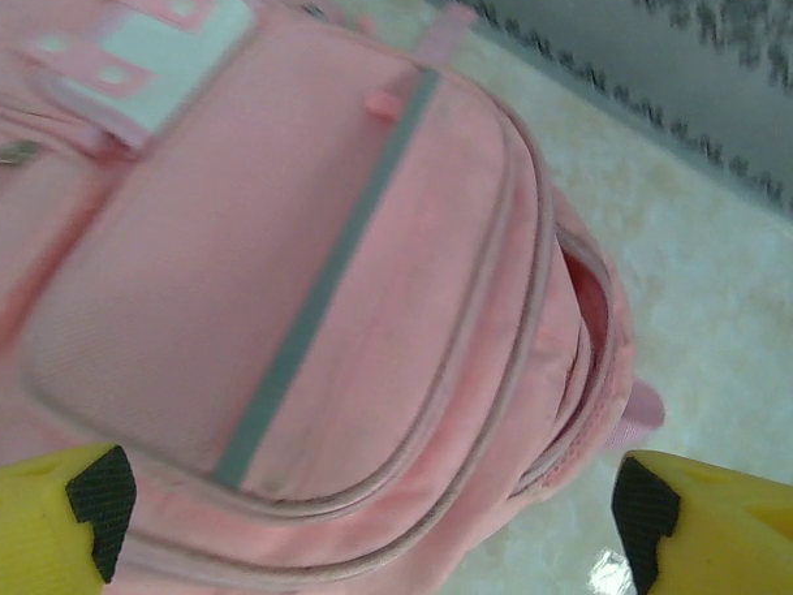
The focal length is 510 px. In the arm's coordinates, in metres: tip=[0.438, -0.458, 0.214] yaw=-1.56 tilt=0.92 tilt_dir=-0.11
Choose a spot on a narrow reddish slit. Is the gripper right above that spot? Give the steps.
Narrow reddish slit: at (587, 302)
Spot straight below the gripper: (333, 501)
Gap right in the image ≈ 0.127 m
Gap up in the image ≈ 0.096 m
Image right, in the arm's axes = (cos(yaw), sin(yaw)) = (cos(-1.56), sin(-1.56)) = (0.011, -1.000)
Image up, in the arm's axes = (-sin(yaw), cos(yaw)) = (1.000, 0.011)
Move = gap right × image right + gap up × image up = 0.127 × (0.011, -1.000) + 0.096 × (1.000, 0.011) = (0.097, -0.126) m
New position = tip + move = (0.438, -0.458) + (0.097, -0.126) = (0.535, -0.584) m
Length of the move = √(0.097² + (-0.126)²) = 0.159 m
Lined up (within 0.02 m)? 0.159 ≥ 0.02, so no
